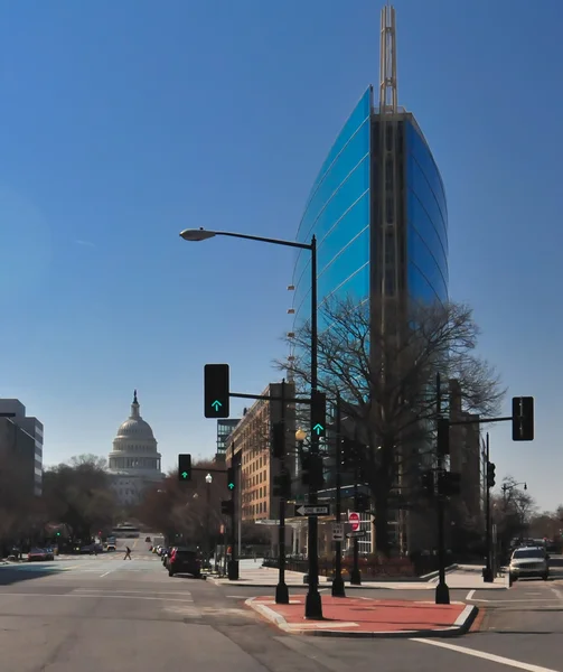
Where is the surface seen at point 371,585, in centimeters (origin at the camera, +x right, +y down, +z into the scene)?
(417, 1161, 4278)

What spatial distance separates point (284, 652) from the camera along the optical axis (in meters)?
16.2

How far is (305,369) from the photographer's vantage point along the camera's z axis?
5972 cm

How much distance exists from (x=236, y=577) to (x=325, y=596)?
15.9 meters

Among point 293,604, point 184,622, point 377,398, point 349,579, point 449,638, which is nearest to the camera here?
point 449,638

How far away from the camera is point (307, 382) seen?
54.7m

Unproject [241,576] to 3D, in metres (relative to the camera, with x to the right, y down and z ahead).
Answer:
(-2.30, 13.68, 52.31)

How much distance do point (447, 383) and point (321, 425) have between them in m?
31.8

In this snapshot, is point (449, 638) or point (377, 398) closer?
point (449, 638)

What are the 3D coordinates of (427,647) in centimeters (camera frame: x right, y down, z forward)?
(271, 581, 1711)

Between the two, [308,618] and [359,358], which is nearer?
[308,618]

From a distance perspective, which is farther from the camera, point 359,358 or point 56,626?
point 359,358

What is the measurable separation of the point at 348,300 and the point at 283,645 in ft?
137

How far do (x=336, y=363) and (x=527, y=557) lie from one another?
49.6ft

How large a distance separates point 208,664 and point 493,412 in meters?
40.2

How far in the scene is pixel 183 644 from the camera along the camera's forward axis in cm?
1725

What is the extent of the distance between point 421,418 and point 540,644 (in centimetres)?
3451

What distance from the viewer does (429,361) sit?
52.7 meters

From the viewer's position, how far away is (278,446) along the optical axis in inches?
996

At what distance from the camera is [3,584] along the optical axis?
40.3m

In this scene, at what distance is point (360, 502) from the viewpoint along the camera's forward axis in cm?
3819

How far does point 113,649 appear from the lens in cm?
1627

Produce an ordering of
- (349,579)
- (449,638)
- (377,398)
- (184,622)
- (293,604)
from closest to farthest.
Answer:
1. (449,638)
2. (184,622)
3. (293,604)
4. (349,579)
5. (377,398)
